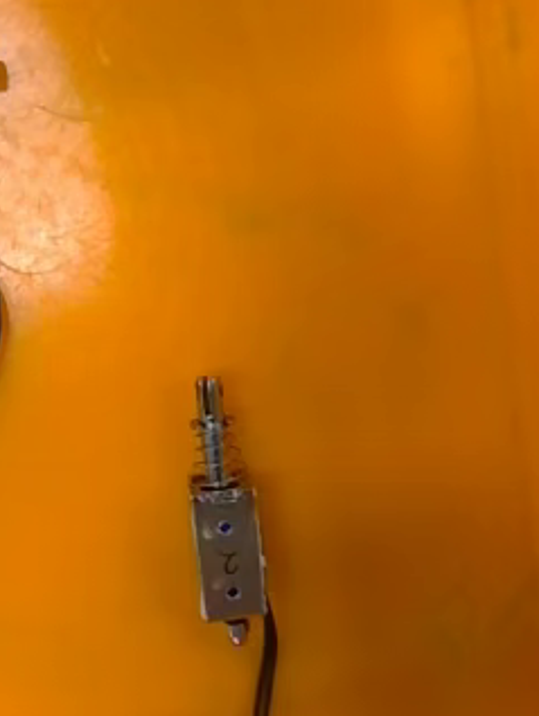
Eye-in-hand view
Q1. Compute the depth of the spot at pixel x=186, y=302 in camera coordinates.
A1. 19.2 cm

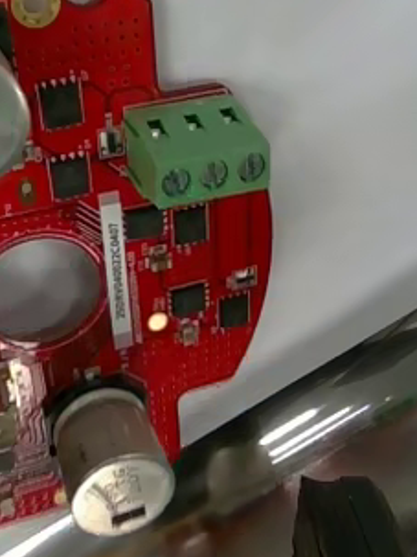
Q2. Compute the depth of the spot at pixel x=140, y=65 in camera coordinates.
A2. 9.2 cm

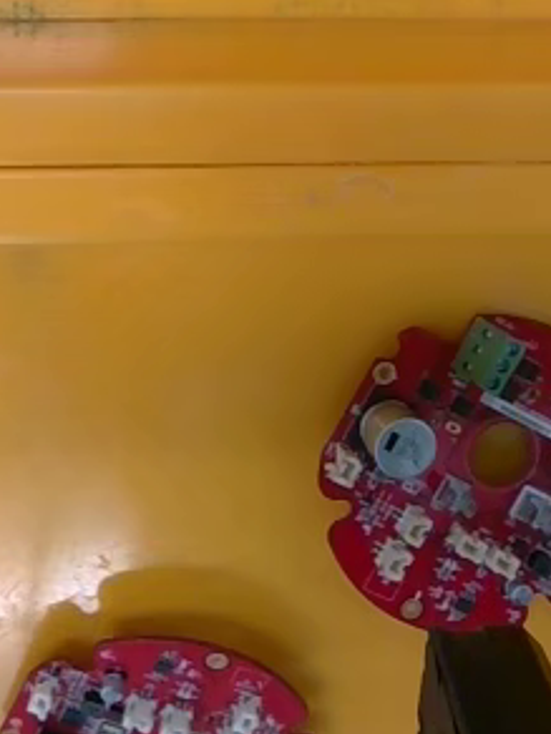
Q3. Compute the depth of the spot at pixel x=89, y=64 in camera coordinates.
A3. 18.9 cm

